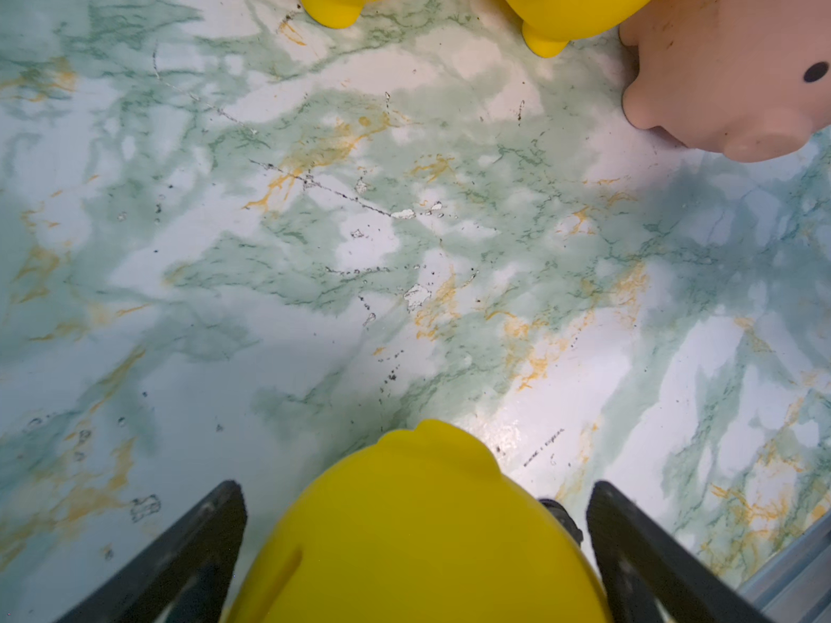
Does the end effector have to travel left to line up with the pale pink plastic pig-shaped bank at <753, 71>? Write 1 for yes and 0 for no. -> 0
How far should the end effector advance along its axis to be level with the pale pink plastic pig-shaped bank at <753, 71>, in cm? Leave out the unit. -> 12.1
For the pale pink plastic pig-shaped bank at <753, 71>, give the up-or-down offset from the gripper's boresight in the wrist image. (in cm) Leave out the unit. Use signs: + is down. -> -10.2
